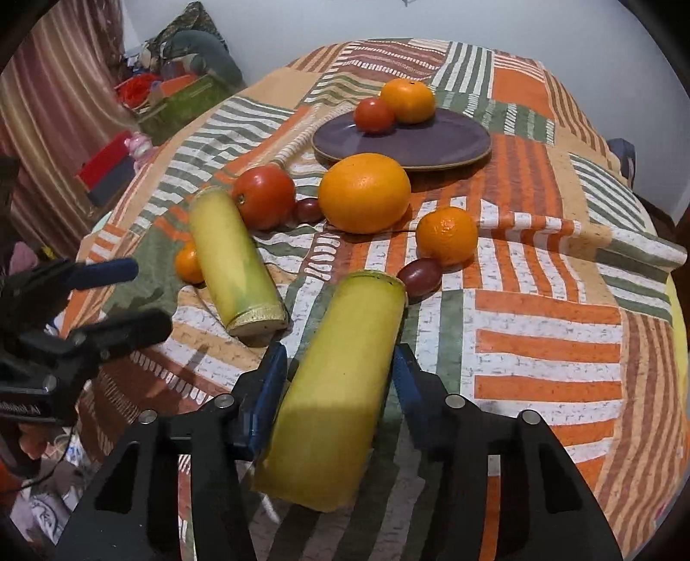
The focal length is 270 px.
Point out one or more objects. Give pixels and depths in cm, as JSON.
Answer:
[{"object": "dark-red grape-like fruit", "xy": [419, 275], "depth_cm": 13.5}, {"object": "small dark-red fruit", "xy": [308, 209], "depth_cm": 19.5}, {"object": "yellow-green cylinder", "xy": [340, 388], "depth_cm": 8.5}, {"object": "patchwork cloth", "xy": [552, 328], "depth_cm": 10.9}]

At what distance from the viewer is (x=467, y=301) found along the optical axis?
5.08 inches

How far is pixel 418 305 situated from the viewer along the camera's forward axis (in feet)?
0.449

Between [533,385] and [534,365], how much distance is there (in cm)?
1.0

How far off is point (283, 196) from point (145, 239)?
0.152 metres

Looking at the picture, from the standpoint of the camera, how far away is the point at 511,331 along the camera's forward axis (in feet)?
0.375

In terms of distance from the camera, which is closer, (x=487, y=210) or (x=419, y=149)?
(x=487, y=210)

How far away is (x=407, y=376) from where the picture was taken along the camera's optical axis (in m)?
0.091

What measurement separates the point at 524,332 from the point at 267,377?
124 millimetres

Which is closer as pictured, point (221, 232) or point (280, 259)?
point (221, 232)

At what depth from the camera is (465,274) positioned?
0.459ft

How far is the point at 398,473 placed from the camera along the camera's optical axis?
0.084 metres

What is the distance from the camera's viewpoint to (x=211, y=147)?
30.8 cm

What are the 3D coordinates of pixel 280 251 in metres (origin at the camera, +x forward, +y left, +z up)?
(0.180, 0.039, 0.023)

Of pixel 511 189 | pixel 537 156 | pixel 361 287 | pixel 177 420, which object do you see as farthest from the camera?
pixel 537 156

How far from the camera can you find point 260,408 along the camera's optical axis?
74 millimetres

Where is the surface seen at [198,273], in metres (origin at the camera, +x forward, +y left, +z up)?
(0.171, 0.098, 0.009)

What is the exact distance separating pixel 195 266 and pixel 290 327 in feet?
0.285
